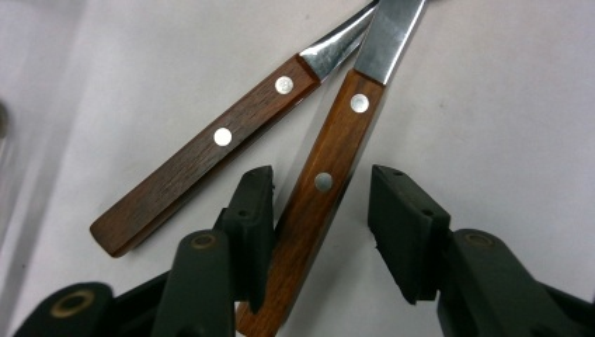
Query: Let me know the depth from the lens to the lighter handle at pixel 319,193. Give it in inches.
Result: Depth: 4.0 inches.
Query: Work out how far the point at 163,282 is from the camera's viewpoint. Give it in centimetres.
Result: It's roughly 6.4 centimetres from the lens.
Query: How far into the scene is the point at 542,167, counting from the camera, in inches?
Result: Somewhere near 4.1 inches.
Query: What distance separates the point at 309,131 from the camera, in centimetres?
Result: Depth: 11.0 centimetres.
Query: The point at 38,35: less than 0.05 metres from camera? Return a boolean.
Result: False
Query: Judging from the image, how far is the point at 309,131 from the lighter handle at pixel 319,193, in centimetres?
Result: approx 2.3 centimetres
